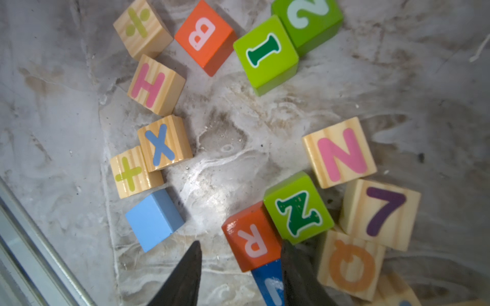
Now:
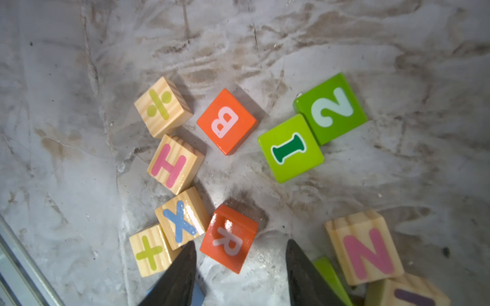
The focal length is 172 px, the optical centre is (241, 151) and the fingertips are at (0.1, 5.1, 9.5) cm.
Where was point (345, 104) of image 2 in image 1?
[321, 3]
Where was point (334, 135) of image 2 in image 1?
[310, 37]
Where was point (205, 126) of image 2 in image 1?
[183, 39]
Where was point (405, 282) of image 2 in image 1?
[377, 181]
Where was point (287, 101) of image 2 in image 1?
[266, 15]
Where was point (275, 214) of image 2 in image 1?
[254, 134]
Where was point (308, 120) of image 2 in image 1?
[284, 22]
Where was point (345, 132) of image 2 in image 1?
[323, 41]
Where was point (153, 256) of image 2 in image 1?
[132, 177]
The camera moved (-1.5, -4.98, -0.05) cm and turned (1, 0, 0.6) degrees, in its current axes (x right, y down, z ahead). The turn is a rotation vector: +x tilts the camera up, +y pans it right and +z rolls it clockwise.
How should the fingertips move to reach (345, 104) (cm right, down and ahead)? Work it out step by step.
In image 1: (321, 3)
Lens distortion: small
With the camera's turn undone = (321, 3) rotated by (-1, 0, -0.6) degrees = (318, 7)
Parallax in y = 7 - 104 = -97 px
Pixels from centre = 7 - 151 = -144 px
Depth = (focal length * move down - pixels from centre * move ahead) / parallax = (172 * (-4.98) - (-144) * (-0.05)) / (-97) = (-856.56 - 7.2) / (-97) = -863.76 / (-97) = 8.9 cm
Right of the camera = (x - centre x) * depth / focal length = (345 - 241) * 8.9 / 172 = 5.4 cm
Down from the camera = (y - centre y) * depth / focal length = (104 - 151) * 8.9 / 172 = -2.4 cm
Offset = (right, down, depth) - fingertips = (5.4, -2.4, 8.9) - (0.1, 5.1, 9.5) = (5.3, -7.5, -0.6) cm
Between the fingers? no
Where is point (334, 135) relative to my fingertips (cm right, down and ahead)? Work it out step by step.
In image 1: (310, 37)
Lens distortion: small
With the camera's turn undone = (310, 37) rotated by (-1, 0, -0.6) degrees = (308, 41)
Parallax in y = 41 - 135 = -94 px
Pixels from centre = 41 - 151 = -110 px
Depth = (focal length * move down - pixels from centre * move ahead) / parallax = (172 * (-4.98) - (-110) * (-0.05)) / (-94) = (-856.56 - 5.5) / (-94) = -862.06 / (-94) = 9.2 cm
Right of the camera = (x - centre x) * depth / focal length = (334 - 241) * 9.2 / 172 = 5.0 cm
Down from the camera = (y - centre y) * depth / focal length = (135 - 151) * 9.2 / 172 = -0.9 cm
Offset = (right, down, depth) - fingertips = (5.0, -0.9, 9.2) - (0.1, 5.1, 9.5) = (4.9, -6.0, -0.3) cm
Between the fingers? no
